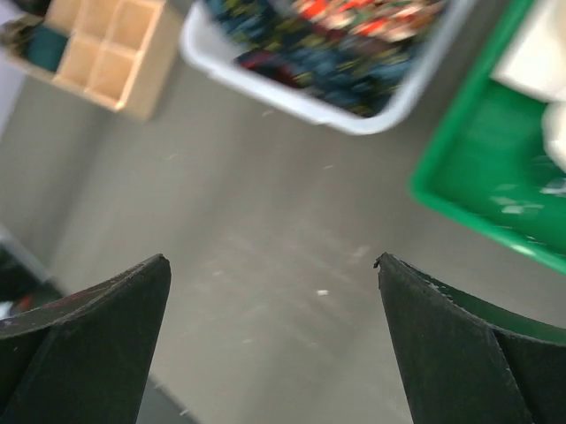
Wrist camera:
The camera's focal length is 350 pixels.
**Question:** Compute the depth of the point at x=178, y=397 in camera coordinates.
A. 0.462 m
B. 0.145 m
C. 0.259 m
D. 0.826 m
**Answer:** A.

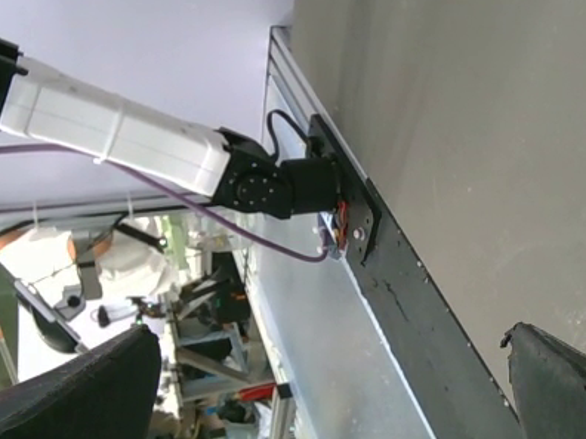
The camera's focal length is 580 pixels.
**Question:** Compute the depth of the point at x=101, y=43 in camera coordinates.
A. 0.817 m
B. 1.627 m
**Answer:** A.

